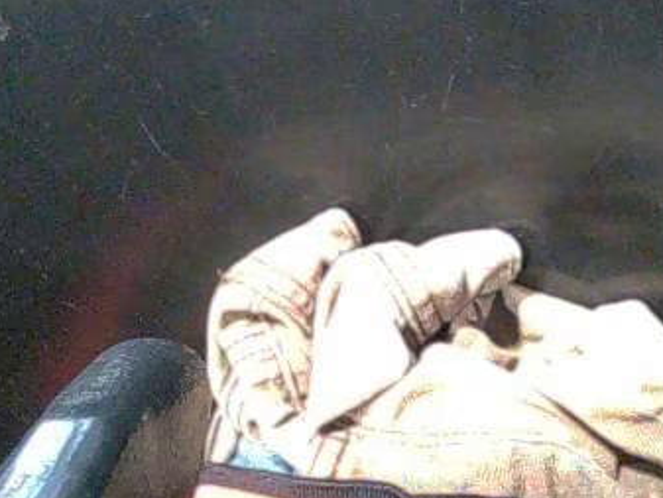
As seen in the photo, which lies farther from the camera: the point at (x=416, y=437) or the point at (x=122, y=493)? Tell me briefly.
The point at (x=416, y=437) is more distant.
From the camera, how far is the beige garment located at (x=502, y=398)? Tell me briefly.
0.227m, roughly.
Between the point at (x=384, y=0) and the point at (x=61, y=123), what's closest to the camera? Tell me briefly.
The point at (x=384, y=0), by the look of it.
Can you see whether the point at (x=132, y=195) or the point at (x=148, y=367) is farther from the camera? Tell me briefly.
I'd go with the point at (x=132, y=195).
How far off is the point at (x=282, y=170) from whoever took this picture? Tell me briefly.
I'd estimate 0.252m.
